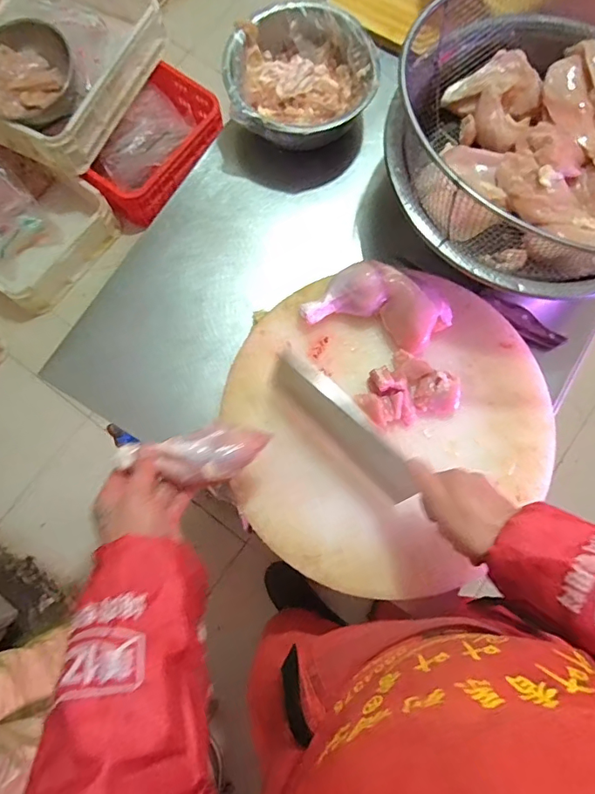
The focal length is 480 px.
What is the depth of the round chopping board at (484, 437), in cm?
60.2
